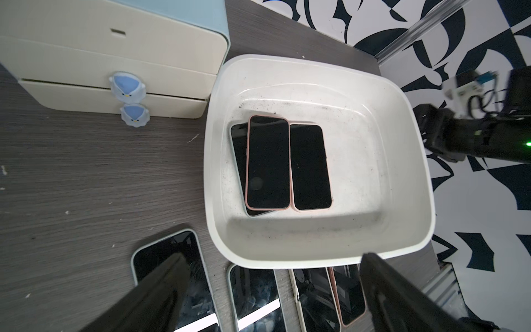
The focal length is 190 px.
(1) Measured only along the gripper's pointing direction, how far away from the fingertips is the pink-cased phone at [268, 163] (inches)? Round it.
Solution: I'd say 8 in.
(2) With a tolerance of 0.93 in, is the gripper pointed at the pink-cased phone at [268, 163]? (yes/no)
Solution: No
